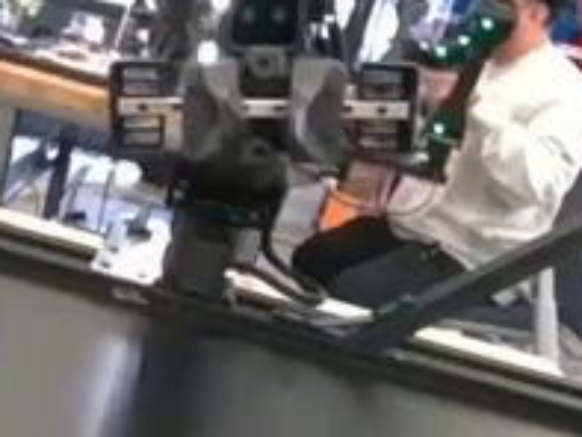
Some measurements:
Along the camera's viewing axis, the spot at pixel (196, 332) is 24 inches out.
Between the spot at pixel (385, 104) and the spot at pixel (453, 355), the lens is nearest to the spot at pixel (385, 104).
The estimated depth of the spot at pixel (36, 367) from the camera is 19 inches.
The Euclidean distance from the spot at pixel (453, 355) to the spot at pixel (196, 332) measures 8 inches.
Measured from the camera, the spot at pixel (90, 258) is 27 inches away.
